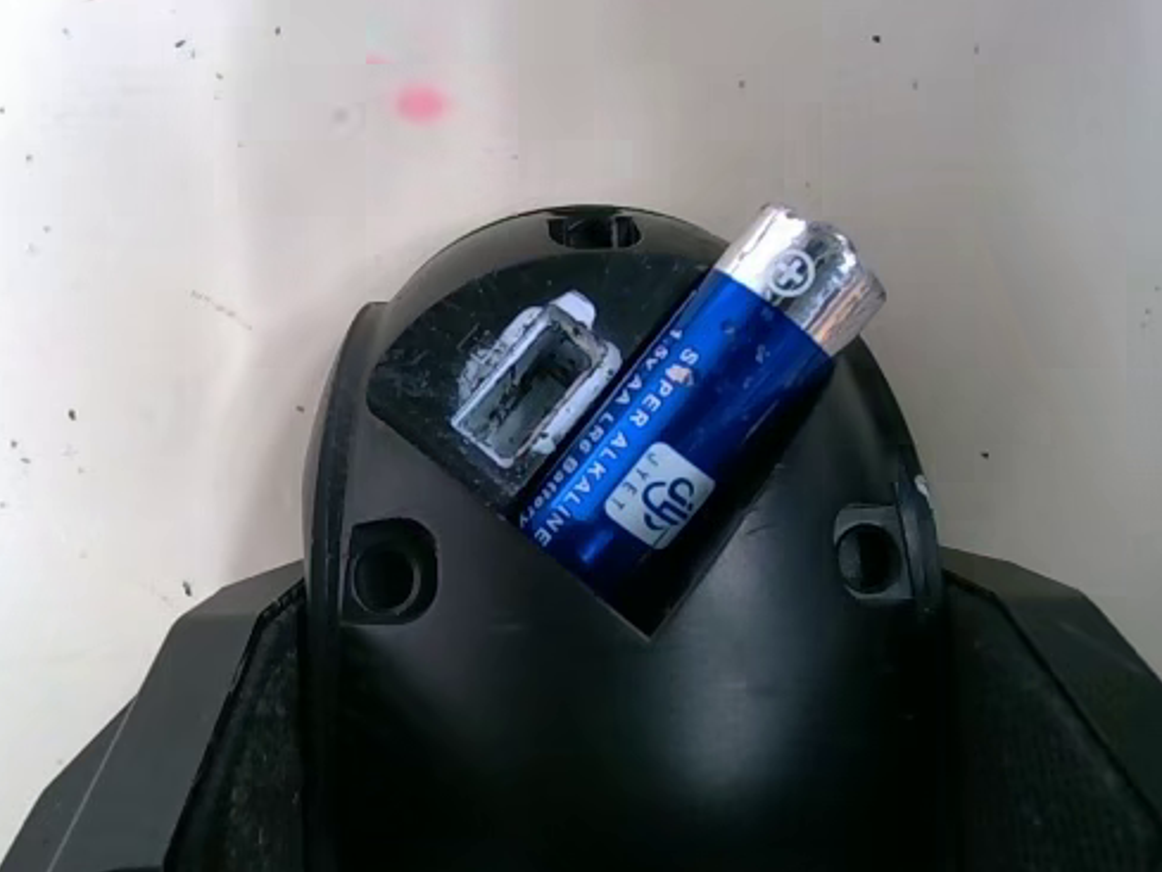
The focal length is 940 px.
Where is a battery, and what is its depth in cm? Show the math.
Location: (752, 338)
Edge pixels: (563, 562), (843, 235)
Size in pixels = sqrt((843 - 563)^2 + (562 - 235)^2) = 430 px
True size: about 3.6 cm
Distance from the camera = focal length * true size / size in pixels = 940 * 3.6 / 430 = 7.9 cm
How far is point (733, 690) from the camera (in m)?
0.078
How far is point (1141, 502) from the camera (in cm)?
10.3
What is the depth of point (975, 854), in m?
0.080
